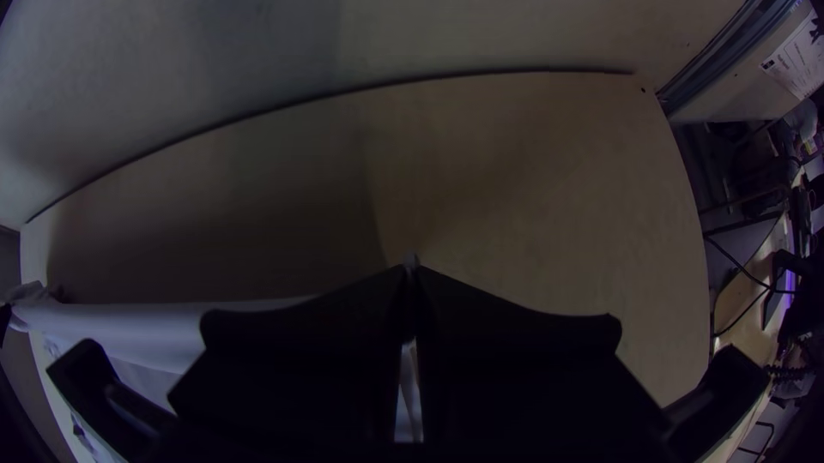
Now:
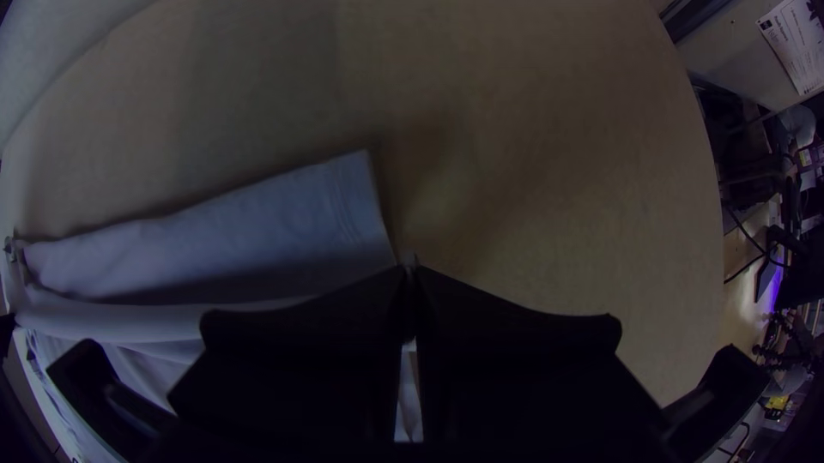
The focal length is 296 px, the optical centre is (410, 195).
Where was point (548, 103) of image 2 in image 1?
[544, 285]
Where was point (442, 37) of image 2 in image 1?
[451, 238]
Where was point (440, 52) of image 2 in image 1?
[450, 256]
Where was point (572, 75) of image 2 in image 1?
[569, 246]
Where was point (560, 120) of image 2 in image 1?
[554, 298]
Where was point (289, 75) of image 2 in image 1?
[319, 285]
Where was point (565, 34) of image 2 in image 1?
[567, 198]
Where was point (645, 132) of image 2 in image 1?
[635, 275]
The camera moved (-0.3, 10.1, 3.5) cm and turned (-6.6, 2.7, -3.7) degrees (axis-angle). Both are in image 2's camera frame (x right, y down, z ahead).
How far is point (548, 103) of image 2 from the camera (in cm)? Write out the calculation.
Same point in image 1: (544, 285)
Lens distortion: too large to triangulate
Depth by eye: about 15.6 cm
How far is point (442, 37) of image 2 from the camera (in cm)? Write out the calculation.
Same point in image 1: (451, 238)
Lens distortion: too large to triangulate
Depth by eye: about 15.7 cm
